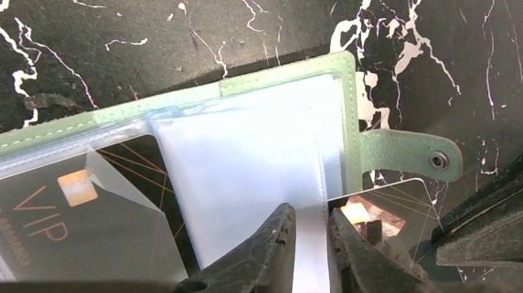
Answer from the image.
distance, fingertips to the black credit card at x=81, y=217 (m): 0.081
